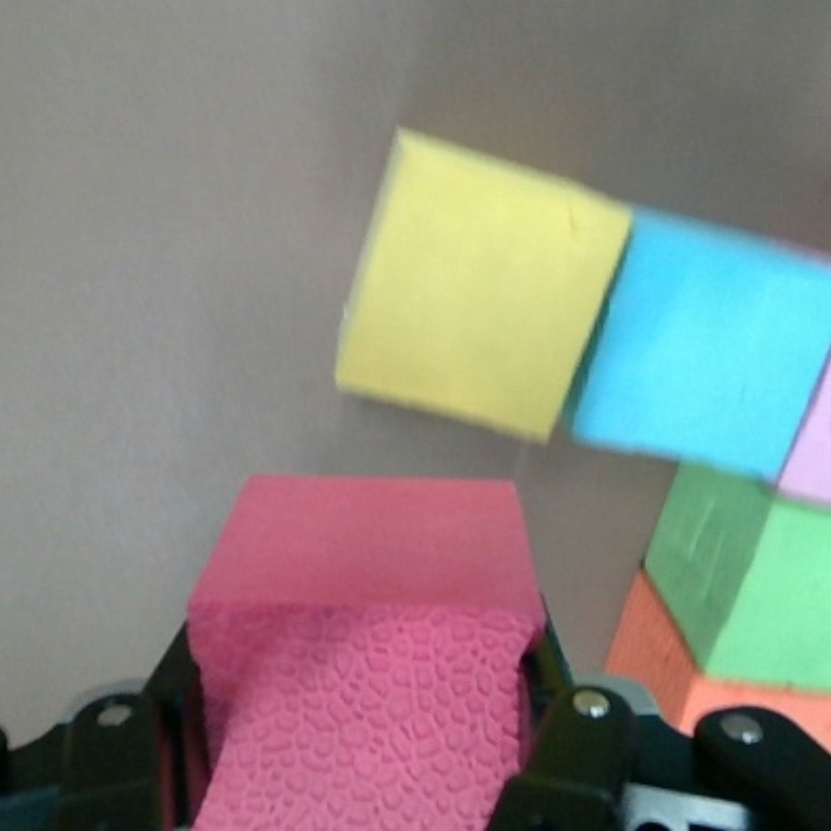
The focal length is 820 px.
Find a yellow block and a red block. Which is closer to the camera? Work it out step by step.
Yellow block: pixel (481, 285), depth ≈ 20.1 cm
Red block: pixel (361, 652), depth ≈ 13.0 cm
Depths: 13.0 < 20.1
Closer: red block
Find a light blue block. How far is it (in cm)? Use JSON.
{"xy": [709, 344], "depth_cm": 20.9}
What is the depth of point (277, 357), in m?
0.270
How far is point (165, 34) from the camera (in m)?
0.239
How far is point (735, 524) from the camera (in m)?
0.239
